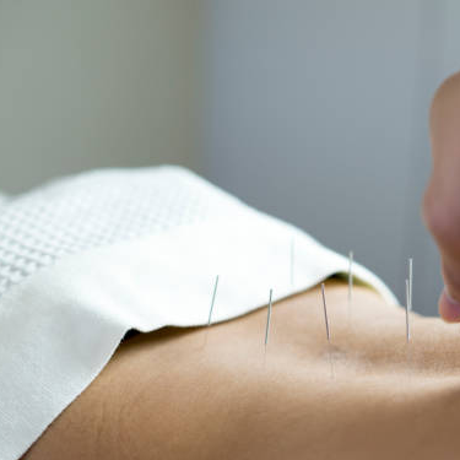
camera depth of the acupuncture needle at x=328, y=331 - 51 cm.
